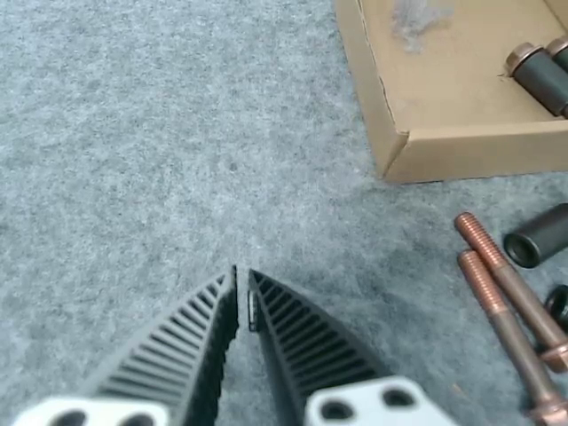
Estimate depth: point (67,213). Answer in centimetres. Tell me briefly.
Estimated at 19 centimetres.
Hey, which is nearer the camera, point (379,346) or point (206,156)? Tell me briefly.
Looks like point (379,346).
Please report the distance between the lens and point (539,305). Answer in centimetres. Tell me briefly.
Depth: 16 centimetres.
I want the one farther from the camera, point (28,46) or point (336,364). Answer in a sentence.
Point (28,46) is farther.
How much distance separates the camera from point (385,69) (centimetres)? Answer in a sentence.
I'd say 22 centimetres.
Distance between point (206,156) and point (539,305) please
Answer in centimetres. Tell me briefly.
Just about 16 centimetres.
